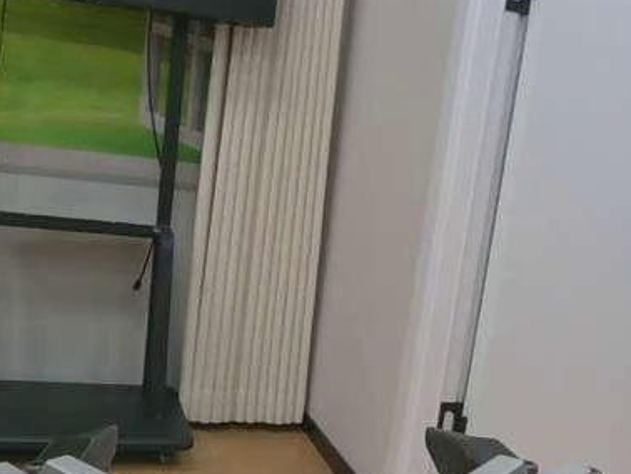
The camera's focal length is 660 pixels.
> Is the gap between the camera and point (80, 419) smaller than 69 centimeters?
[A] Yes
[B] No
[B] No
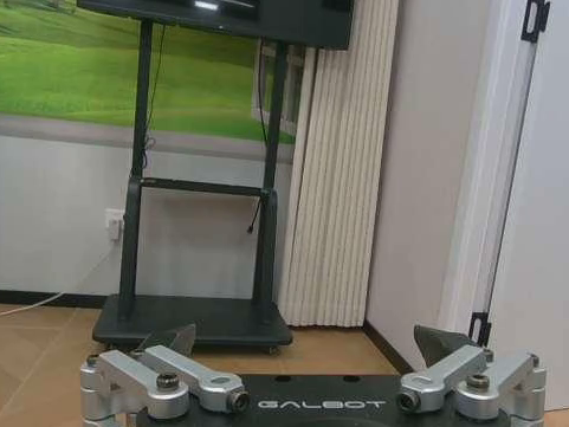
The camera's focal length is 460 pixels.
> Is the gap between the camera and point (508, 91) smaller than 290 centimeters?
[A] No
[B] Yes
[B] Yes
